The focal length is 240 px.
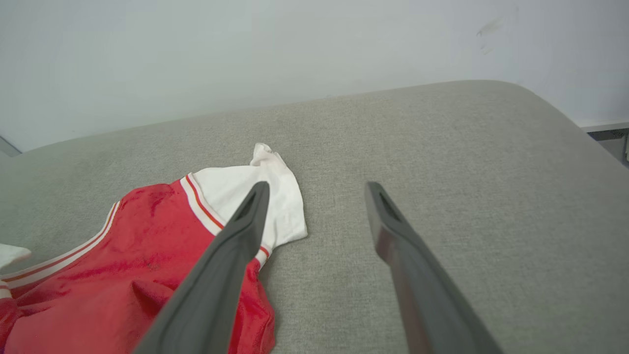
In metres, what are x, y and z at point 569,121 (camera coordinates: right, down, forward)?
(0.340, -0.070, 0.299)

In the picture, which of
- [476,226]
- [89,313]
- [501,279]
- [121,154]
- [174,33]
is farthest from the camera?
[174,33]

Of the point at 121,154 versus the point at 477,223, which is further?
the point at 121,154

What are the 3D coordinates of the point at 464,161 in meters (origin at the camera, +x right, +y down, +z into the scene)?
(0.169, -0.015, 0.266)

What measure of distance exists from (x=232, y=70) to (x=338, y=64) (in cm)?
24.5

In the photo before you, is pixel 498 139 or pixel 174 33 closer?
pixel 498 139

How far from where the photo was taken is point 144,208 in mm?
259

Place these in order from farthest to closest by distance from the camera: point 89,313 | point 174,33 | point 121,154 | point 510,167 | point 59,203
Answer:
point 174,33
point 121,154
point 59,203
point 510,167
point 89,313

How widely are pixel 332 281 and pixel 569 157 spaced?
0.294 metres

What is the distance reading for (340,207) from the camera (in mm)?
242

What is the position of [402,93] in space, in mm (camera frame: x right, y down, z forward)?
(149, -134, 396)

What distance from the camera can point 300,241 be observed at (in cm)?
22.4

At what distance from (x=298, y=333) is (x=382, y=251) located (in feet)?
0.440

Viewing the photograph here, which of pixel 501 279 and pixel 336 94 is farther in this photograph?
pixel 336 94

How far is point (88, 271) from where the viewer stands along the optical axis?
226 mm

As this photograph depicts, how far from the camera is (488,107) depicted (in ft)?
1.091

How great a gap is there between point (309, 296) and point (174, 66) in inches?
23.49

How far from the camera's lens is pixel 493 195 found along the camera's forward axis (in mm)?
231

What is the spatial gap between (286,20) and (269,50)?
0.231ft

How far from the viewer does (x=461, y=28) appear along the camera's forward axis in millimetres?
487

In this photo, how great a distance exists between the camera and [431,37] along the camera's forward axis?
1.643 ft

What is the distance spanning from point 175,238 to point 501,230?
30.8cm

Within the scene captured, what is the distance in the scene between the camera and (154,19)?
485 mm
